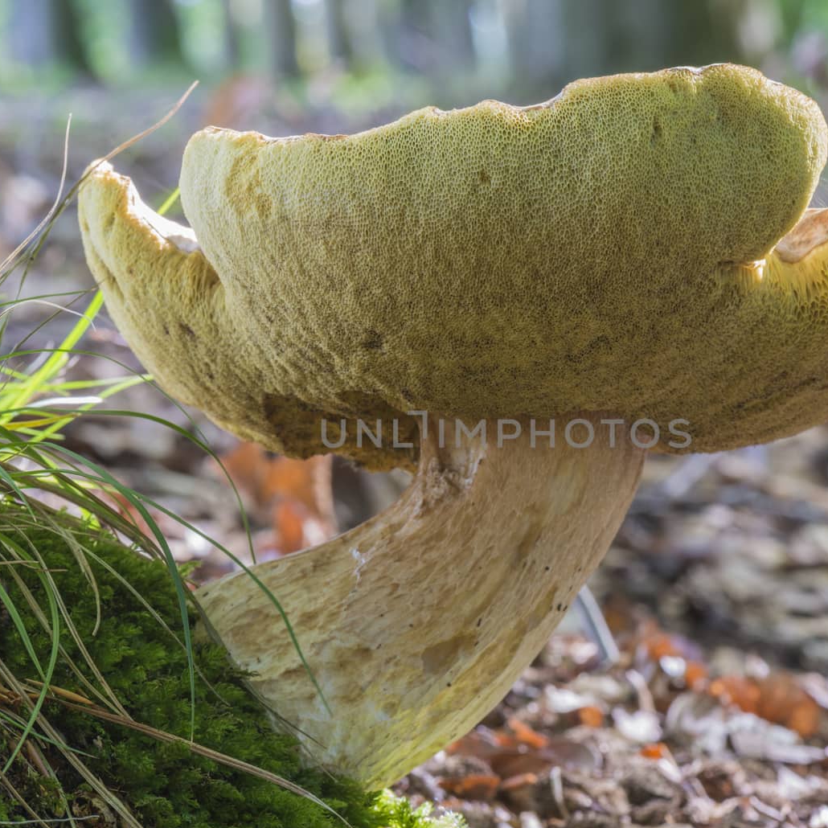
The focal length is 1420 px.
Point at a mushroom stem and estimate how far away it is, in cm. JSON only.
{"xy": [428, 599], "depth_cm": 24.6}
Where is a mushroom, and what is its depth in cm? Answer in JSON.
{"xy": [503, 355], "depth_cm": 22.0}
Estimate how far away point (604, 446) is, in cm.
25.2
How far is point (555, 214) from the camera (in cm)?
19.8
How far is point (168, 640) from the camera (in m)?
0.239
